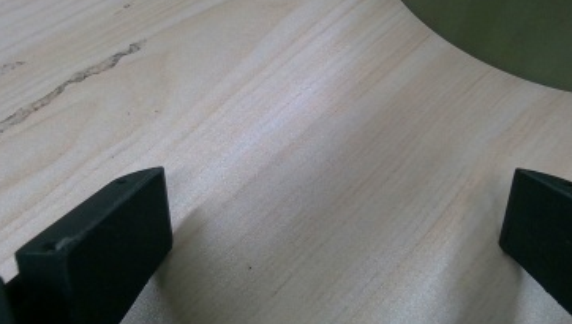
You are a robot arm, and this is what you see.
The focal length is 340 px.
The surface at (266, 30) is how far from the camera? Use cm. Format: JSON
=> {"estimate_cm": 13.1}
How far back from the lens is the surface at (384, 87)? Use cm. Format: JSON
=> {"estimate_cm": 11.8}
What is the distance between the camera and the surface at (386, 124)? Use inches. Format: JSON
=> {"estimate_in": 4.4}
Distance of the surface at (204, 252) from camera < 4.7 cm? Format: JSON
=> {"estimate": false}
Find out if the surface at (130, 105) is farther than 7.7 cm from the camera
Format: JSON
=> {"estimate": true}
